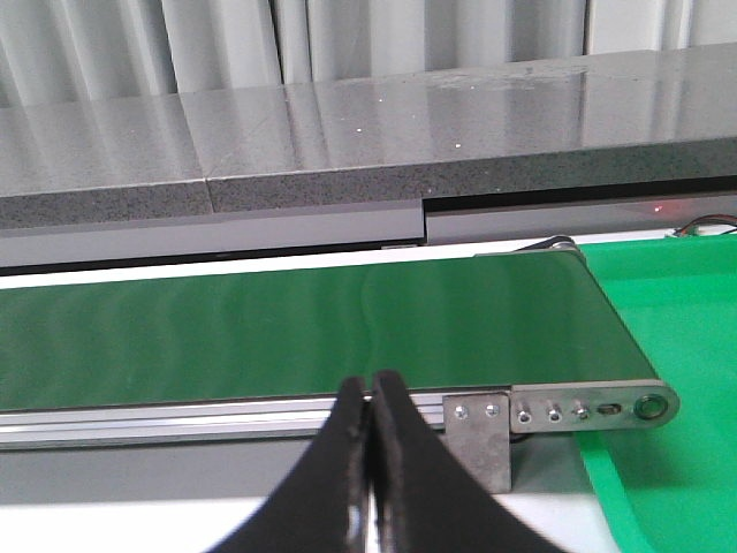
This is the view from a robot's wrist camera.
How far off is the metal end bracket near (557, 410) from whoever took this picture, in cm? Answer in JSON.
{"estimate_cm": 28.8}
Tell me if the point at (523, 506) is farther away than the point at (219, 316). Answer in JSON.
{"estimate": false}
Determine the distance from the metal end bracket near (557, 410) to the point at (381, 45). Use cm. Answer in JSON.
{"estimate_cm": 100.6}
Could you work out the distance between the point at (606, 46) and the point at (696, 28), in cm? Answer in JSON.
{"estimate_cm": 17.1}
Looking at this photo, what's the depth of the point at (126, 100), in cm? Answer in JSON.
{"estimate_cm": 113.8}
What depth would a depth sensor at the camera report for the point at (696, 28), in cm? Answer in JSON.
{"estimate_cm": 111.1}
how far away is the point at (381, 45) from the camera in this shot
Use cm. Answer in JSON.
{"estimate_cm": 115.1}
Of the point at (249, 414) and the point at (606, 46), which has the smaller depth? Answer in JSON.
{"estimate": "point at (249, 414)"}
